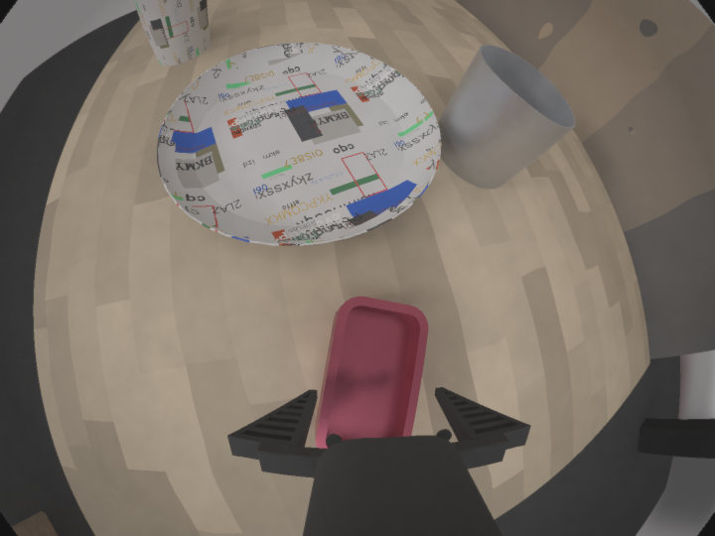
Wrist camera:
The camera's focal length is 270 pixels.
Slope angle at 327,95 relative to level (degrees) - 0°
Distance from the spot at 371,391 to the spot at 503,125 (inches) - 8.1 in
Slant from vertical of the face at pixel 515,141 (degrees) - 1°
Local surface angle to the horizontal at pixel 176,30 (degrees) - 87°
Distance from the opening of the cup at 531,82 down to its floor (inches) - 3.8 in
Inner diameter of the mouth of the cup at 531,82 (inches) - 3.7 in
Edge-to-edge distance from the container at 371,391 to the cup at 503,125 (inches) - 5.3 in
